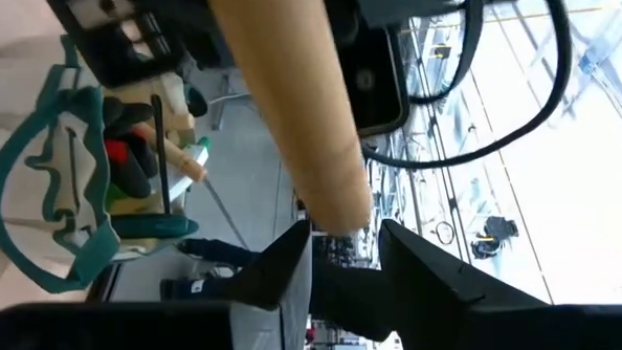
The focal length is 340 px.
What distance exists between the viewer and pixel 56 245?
25.3 cm

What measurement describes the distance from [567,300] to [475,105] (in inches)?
86.39

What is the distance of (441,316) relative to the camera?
0.064 meters

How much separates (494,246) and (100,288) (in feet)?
13.388

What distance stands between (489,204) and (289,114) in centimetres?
422.7

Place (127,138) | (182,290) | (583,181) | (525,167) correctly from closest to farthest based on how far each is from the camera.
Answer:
(127,138)
(182,290)
(583,181)
(525,167)

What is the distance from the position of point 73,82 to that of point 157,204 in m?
0.118

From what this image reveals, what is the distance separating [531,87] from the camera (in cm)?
350.1

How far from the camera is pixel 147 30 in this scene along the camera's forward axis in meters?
0.124

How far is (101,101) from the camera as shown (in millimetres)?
239

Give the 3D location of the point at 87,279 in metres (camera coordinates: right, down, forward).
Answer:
(-0.152, 0.071, 0.227)

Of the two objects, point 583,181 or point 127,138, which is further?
point 583,181

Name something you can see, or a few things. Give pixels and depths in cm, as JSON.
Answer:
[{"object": "bag", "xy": [59, 195], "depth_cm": 24.8}]

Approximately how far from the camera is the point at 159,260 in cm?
213.3

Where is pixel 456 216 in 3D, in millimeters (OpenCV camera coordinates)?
(1768, 505, 4099)

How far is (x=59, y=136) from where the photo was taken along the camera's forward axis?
0.239 m

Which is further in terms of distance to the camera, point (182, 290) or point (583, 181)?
point (583, 181)

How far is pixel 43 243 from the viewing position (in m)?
0.253
